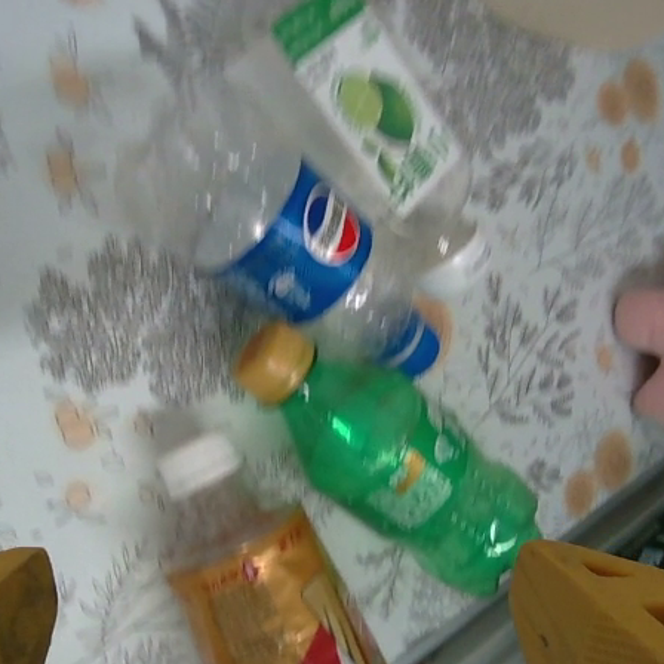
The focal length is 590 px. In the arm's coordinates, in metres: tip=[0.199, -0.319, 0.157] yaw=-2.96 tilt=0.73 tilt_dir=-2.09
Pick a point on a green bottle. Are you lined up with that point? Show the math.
Green bottle: at (387, 455)
Spot straight below the gripper: (93, 482)
Error right in the image ≈ 0.096 m
Error up in the image ≈ 0.008 m
Image right, in the arm's axes = (cos(yaw), sin(yaw)) = (cos(-2.96), sin(-2.96)) = (-0.984, -0.181)
Image up, in the arm's axes = (-sin(yaw), cos(yaw)) = (0.181, -0.984)
Move = error right × image right + error up × image up = 0.096 × (-0.984, -0.181) + 0.008 × (0.181, -0.984) = (-0.093, -0.025) m
Goal = tip + move = (0.199, -0.319) + (-0.093, -0.025) = (0.106, -0.344) m
Length of the move = √((-0.093)² + (-0.025)²) = 0.096 m
Lined up (within 0.02 m)? 0.096 ≥ 0.02, so no
